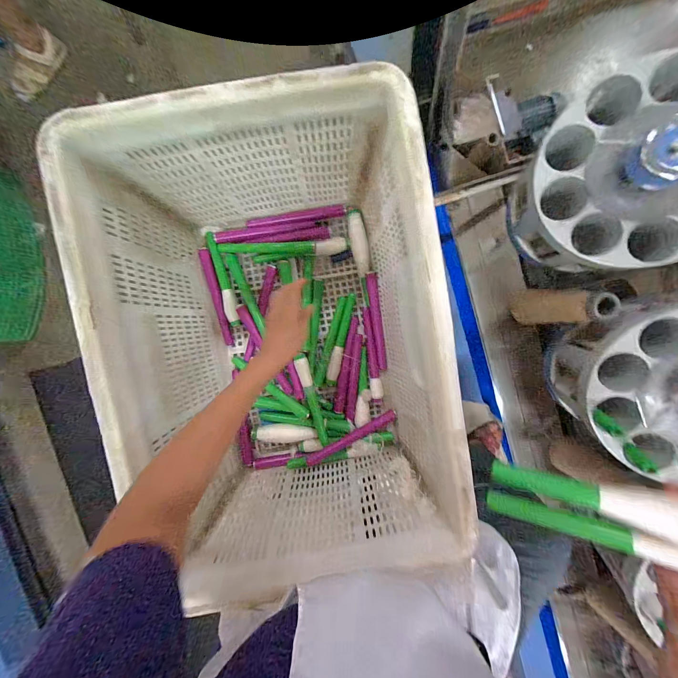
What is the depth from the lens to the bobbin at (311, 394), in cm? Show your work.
Edges: (298, 354), (324, 446)
True span across the line of sight ≈ 19.8 cm
Span in the image = √((324 − 298)² + (446 − 354)²) = 96 px
Focal length ≈ 290 px
Depth = focal length × true span ÷ span in the image = 290 × 19.8 ÷ 96 = 59.8 cm
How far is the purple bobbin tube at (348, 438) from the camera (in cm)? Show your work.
Edges: (306, 464), (395, 414)
True span across the line of sight ≈ 21.0 cm
Span in the image = √((395 − 306)² + (464 − 414)²) = 102 px
Depth = focal length × true span ÷ span in the image = 290 × 21.0 ÷ 102 = 59.7 cm
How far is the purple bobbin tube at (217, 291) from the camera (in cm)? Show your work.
Edges: (202, 248), (230, 346)
True span across the line of sight ≈ 20.8 cm
Span in the image = √((230 − 202)² + (346 − 248)²) = 102 px
Depth = focal length × true span ÷ span in the image = 290 × 20.8 ÷ 102 = 59.1 cm
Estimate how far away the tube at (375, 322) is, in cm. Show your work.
Edges: (370, 272), (382, 372)
True span across the line of sight ≈ 21.1 cm
Span in the image = √((382 − 370)² + (372 − 272)²) = 101 px
Depth = focal length × true span ÷ span in the image = 290 × 21.1 ÷ 101 = 60.6 cm
